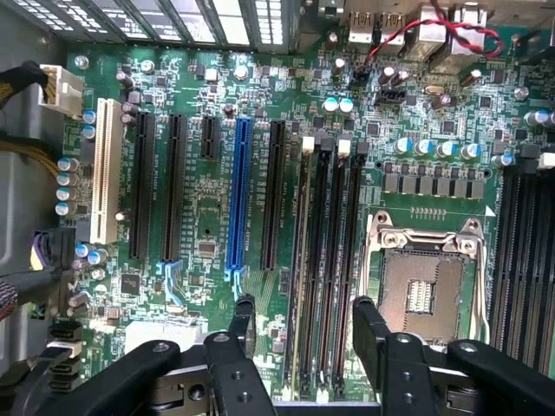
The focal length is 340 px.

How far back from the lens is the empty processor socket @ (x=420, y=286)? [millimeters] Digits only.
209

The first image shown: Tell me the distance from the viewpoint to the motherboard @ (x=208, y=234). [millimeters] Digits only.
214

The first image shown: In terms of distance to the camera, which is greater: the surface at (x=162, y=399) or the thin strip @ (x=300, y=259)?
thin strip @ (x=300, y=259)

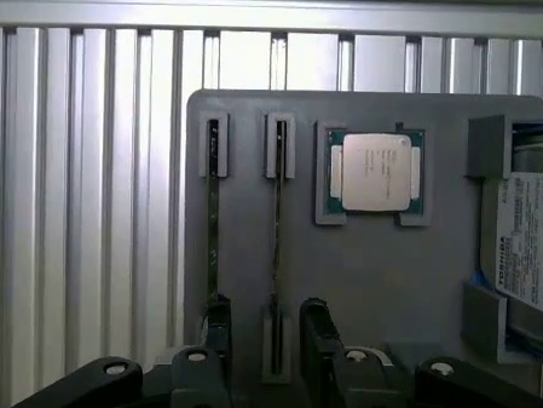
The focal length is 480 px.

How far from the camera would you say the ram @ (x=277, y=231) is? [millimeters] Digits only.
272

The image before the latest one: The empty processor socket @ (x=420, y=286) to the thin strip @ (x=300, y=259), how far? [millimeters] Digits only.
76

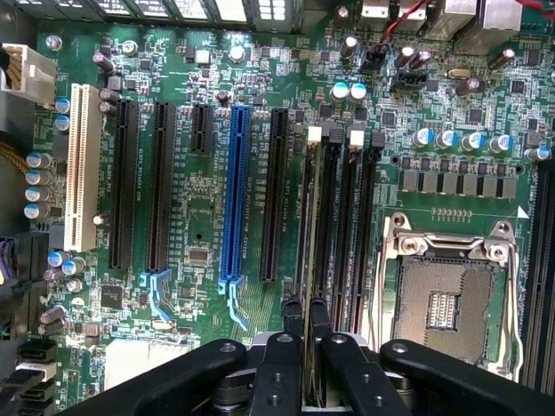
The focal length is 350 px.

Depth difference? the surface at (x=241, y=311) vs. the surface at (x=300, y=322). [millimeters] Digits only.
58

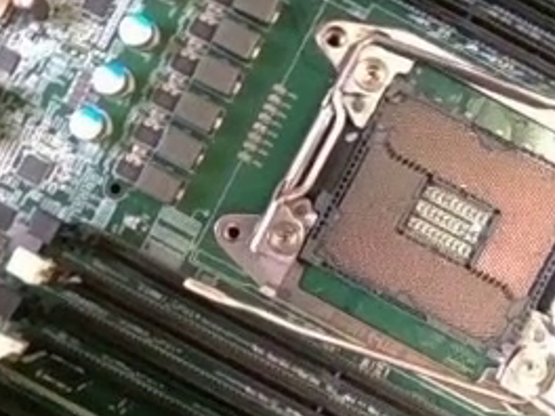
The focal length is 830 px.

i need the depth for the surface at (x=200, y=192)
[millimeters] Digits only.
213

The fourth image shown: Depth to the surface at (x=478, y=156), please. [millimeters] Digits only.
210

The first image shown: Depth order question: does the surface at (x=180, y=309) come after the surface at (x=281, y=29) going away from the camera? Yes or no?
Yes.

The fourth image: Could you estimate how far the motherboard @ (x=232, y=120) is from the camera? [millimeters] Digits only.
213

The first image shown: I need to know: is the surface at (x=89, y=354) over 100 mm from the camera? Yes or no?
Yes.

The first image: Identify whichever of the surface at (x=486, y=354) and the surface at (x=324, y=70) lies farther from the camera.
surface at (x=324, y=70)

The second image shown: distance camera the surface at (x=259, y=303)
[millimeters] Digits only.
277

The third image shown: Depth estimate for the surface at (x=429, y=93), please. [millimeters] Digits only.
186

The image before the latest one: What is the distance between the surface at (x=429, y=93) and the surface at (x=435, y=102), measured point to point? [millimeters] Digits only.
6

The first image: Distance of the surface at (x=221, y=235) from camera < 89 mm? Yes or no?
No.

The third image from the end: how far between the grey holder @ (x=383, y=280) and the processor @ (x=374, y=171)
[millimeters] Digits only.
65

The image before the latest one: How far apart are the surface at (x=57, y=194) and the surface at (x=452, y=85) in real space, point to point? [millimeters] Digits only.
222

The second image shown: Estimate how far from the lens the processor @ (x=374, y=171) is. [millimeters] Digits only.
265

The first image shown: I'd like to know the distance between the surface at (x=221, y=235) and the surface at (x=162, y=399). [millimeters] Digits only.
130

